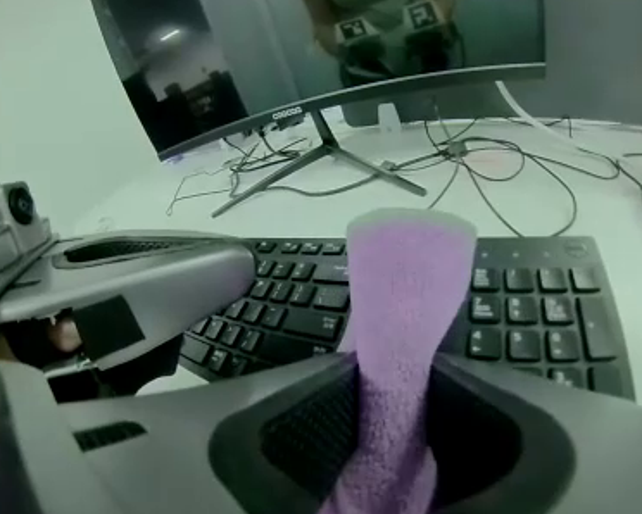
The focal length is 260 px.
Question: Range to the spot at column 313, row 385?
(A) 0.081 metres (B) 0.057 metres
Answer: A

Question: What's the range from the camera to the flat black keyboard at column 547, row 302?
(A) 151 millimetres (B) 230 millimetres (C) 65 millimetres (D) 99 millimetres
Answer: D

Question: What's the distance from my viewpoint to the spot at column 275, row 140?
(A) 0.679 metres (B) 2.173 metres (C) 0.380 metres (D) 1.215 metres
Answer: A

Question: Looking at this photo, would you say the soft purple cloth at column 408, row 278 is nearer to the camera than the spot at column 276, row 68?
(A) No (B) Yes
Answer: B

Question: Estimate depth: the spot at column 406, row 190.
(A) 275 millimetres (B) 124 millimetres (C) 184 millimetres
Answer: A

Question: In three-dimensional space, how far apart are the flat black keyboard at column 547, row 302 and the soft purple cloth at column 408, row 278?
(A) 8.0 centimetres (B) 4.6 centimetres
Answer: A

